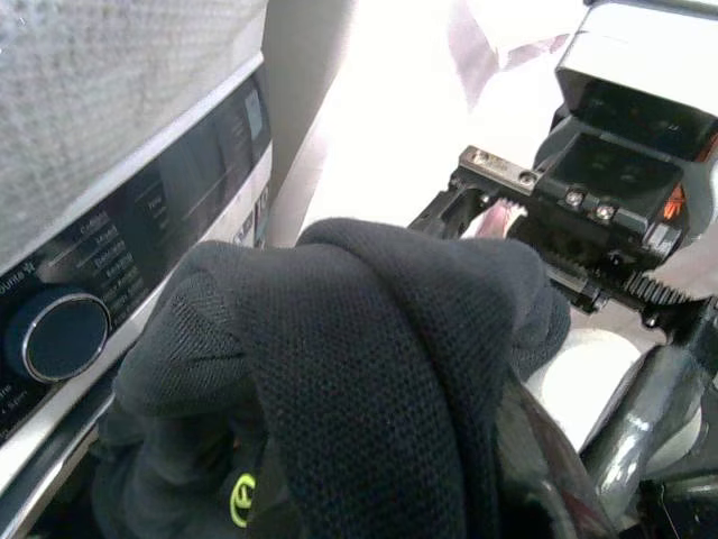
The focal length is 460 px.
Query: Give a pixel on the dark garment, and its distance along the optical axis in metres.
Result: [370, 372], 0.058 metres
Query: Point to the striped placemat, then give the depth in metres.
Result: Not in frame
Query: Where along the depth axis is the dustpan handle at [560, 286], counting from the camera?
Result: No dustpan handle visible
